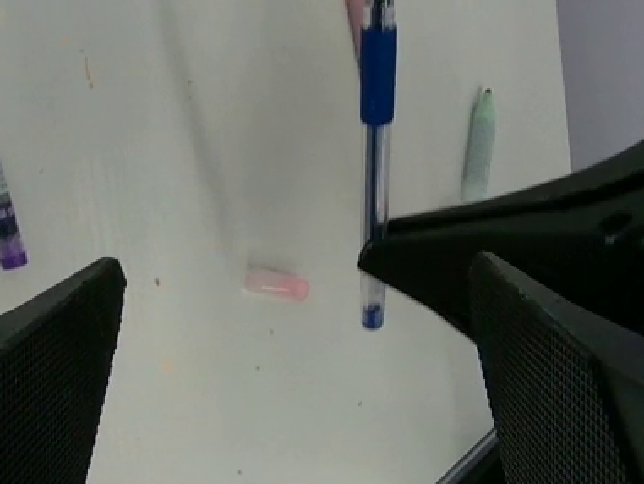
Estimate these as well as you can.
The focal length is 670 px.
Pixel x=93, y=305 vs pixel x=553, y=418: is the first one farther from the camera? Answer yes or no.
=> yes
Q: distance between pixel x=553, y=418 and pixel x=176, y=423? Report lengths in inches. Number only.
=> 10
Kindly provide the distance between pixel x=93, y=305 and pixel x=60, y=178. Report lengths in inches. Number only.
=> 6
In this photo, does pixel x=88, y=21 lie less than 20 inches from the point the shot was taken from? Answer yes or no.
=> yes
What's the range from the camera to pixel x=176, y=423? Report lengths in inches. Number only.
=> 12
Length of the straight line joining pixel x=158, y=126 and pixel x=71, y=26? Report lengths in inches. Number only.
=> 2
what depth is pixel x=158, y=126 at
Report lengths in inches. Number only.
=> 12
